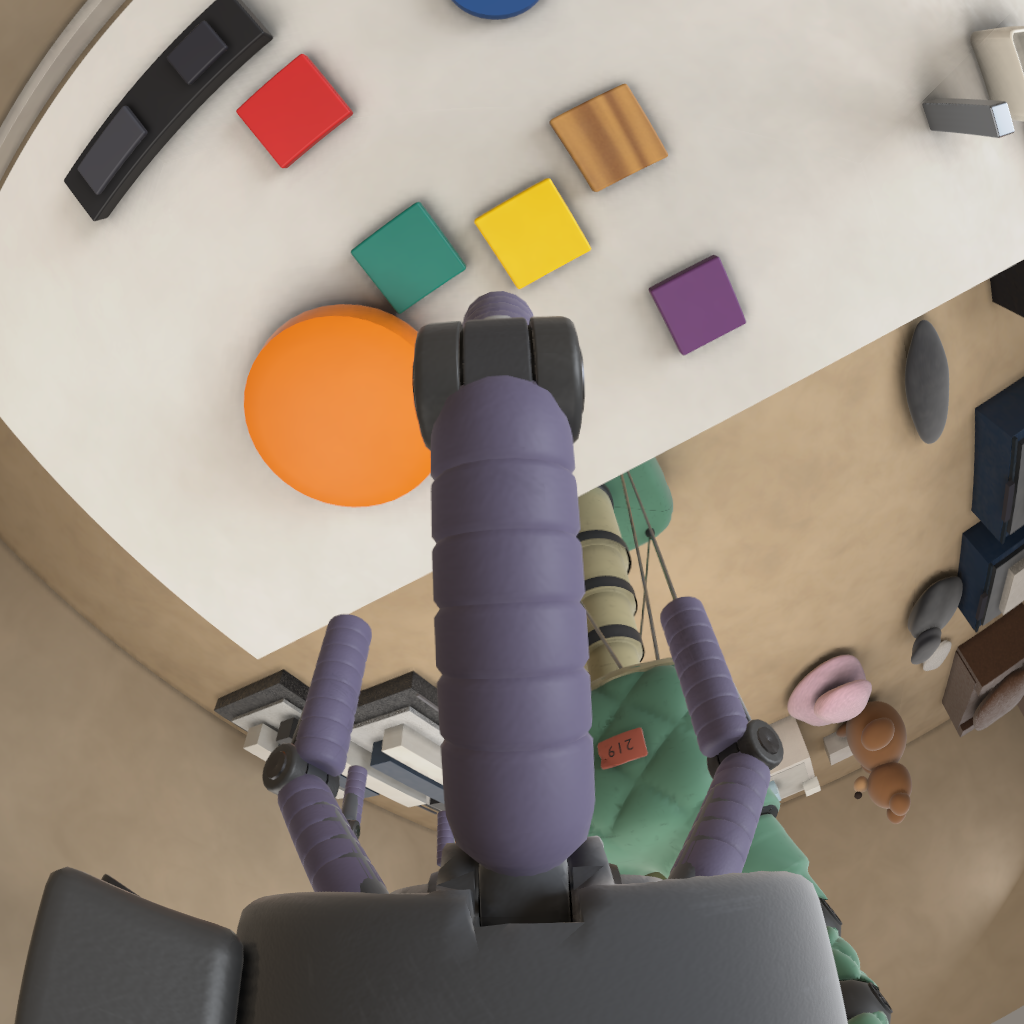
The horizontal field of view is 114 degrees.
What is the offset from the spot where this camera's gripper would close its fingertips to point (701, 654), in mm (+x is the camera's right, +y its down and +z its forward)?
(51, 29, -5)

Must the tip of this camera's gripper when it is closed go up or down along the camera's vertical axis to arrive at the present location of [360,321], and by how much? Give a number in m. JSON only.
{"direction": "up", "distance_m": 0.128}

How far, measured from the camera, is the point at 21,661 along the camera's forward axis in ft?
4.890

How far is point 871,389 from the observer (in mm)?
1342

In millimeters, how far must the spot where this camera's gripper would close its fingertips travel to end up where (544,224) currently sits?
242

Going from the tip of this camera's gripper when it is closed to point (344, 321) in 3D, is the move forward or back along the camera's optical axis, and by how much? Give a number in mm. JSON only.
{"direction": "forward", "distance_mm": 165}

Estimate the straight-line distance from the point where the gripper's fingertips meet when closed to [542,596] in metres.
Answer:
0.092

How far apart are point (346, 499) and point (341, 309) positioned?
14.3 cm

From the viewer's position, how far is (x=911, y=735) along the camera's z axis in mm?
3112

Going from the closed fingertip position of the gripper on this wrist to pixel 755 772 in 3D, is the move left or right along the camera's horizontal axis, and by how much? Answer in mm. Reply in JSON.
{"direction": "right", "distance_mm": 56}

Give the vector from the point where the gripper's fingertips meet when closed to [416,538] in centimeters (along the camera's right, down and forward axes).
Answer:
(-8.3, 1.5, 31.2)

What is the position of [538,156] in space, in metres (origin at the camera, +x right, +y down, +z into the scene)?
(0.016, -0.220, 0.267)

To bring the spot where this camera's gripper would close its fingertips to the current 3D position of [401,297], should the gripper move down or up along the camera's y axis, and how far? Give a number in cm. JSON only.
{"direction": "up", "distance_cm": 14.8}

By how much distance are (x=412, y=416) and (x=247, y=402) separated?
122mm

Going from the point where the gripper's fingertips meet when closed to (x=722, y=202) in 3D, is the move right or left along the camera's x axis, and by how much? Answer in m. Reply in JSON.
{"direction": "right", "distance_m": 0.141}

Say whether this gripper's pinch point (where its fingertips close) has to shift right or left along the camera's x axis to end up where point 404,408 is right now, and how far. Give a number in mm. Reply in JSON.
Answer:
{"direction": "left", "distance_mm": 71}

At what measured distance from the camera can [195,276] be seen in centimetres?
29.5

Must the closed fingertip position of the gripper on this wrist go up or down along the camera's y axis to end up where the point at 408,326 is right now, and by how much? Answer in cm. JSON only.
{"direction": "up", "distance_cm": 13.1}

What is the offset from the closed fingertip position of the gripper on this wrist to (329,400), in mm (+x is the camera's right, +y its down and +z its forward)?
(-122, -83, 194)
